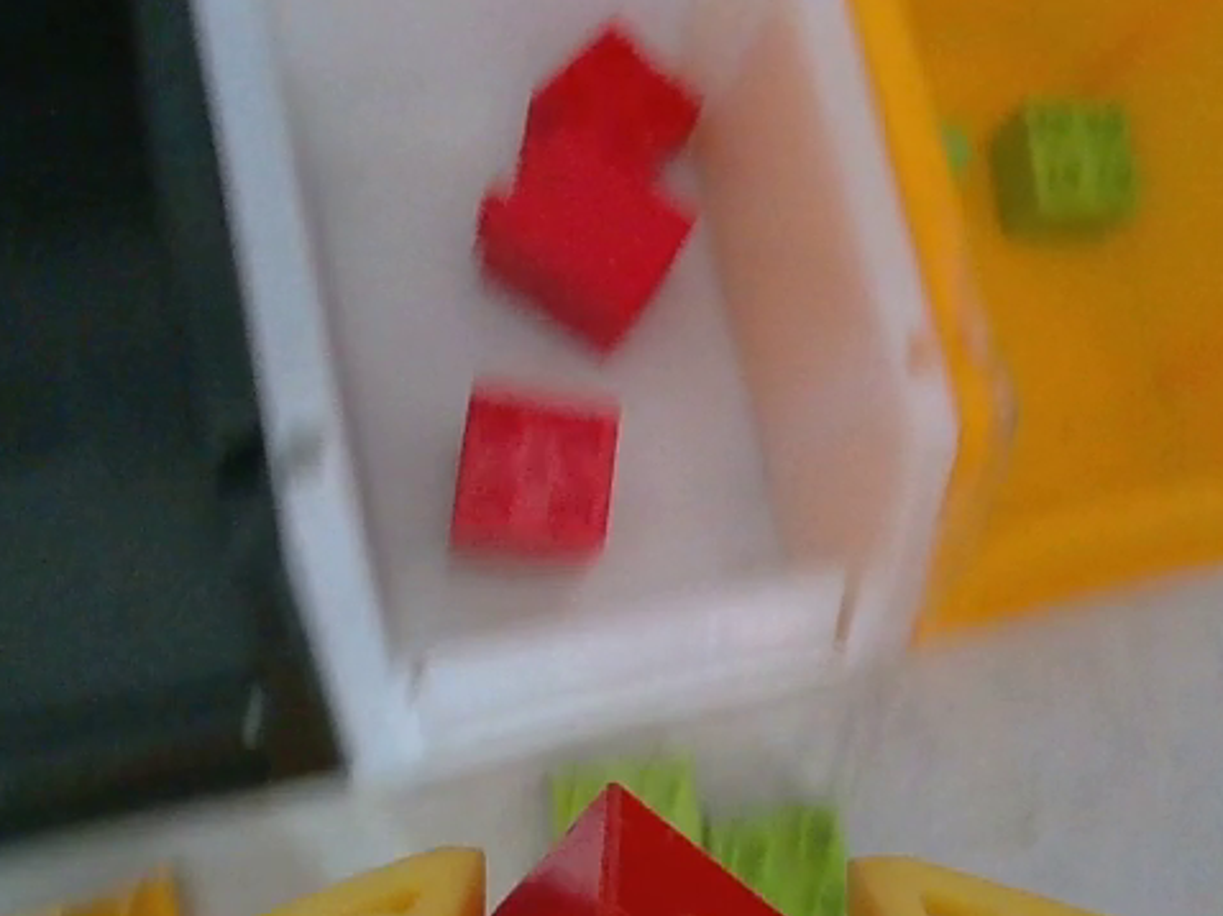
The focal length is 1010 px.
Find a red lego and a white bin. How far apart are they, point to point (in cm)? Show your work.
Red lego: at (536, 461), depth ≈ 20.8 cm
White bin: at (377, 39), depth ≈ 25.7 cm
Offset in the image plane ≈ 12.2 cm
Depth offset = 25.7 - 20.8 = 4.9 cm
Distance = √(offset in the image plane² + depth offset²) = √(12.2² + 4.9²) = 13.1 cm
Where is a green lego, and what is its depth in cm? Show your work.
Position in the image: (1065, 159)
Edges: (994, 171), (1132, 163)
Apparent size = √((1132 - 994)² + (171 - 163)²) = 138 px
Physical size ≈ 3.6 cm
Distance = focal length · physical size / apparent size = 1010 · 3.6 / 138 = 26.3 cm
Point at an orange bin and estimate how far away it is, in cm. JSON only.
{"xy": [1183, 382], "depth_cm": 27.8}
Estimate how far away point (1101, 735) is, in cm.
27.1
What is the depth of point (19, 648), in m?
0.216
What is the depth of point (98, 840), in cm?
21.6
